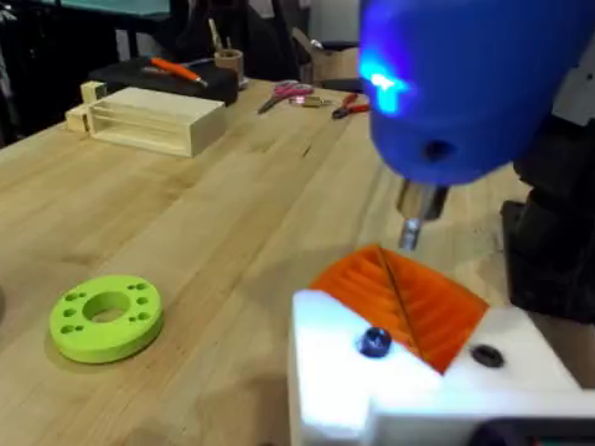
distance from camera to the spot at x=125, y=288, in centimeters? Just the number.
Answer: 38
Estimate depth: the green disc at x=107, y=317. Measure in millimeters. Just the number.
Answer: 376
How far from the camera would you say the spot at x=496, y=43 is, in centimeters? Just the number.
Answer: 8
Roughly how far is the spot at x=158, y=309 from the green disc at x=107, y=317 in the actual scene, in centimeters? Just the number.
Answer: 5
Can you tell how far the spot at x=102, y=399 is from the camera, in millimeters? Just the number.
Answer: 312
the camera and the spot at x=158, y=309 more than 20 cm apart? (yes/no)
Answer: Yes
